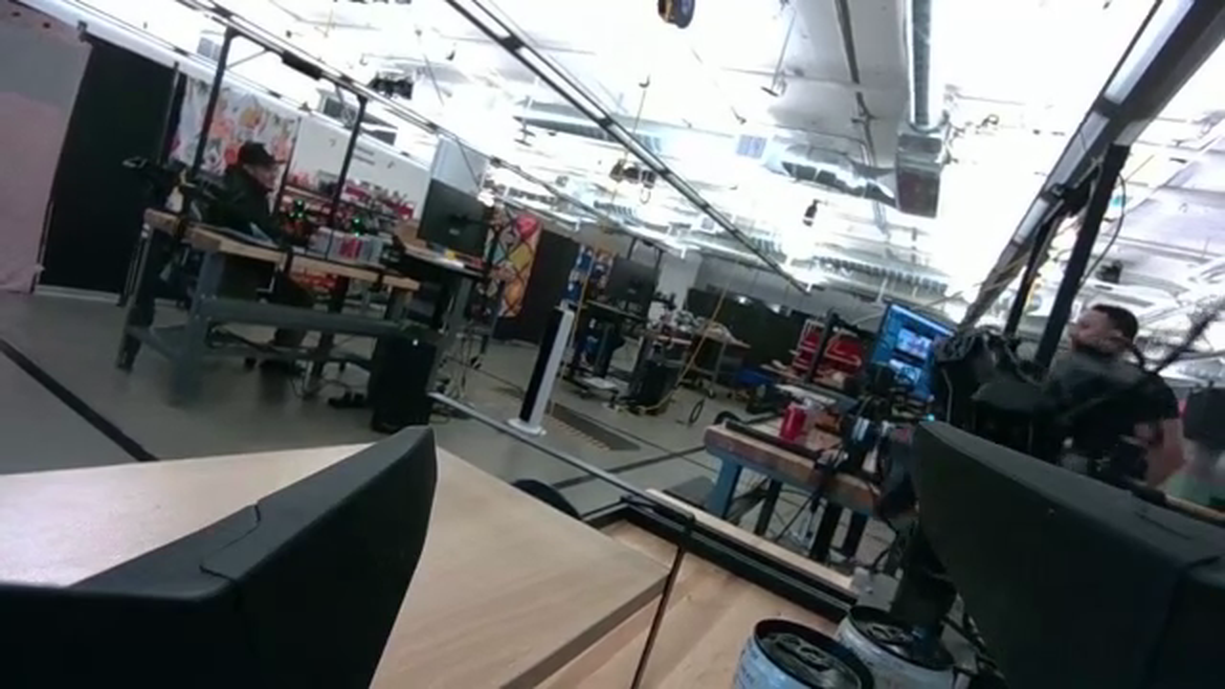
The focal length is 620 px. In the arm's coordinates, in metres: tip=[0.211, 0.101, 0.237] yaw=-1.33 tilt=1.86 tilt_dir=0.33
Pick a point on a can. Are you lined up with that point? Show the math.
Can: at (793, 659)
Spot straight below the gripper: below the picture
Gap right in the picture: about 0.101 m
Gap up in the picture: about 0.156 m
Picture right, in the arm's axes = (cos(yaw), sin(yaw)) = (cos(-1.33), sin(-1.33)) = (0.238, -0.971)
Picture up, in the arm's axes = (-sin(yaw), cos(yaw)) = (0.971, 0.238)
Move = gap right * picture right + gap up * picture up = 0.101 * (0.238, -0.971) + 0.156 * (0.971, 0.238) = (0.176, -0.061) m
Goal = tip + move = (0.211, 0.101) + (0.176, -0.061) = (0.387, 0.040) m
Distance to move = sqrt(0.176^2 + (-0.061)^2) = 0.186 m
Lined up (within 0.02 m)? 0.186 >= 0.02, so no
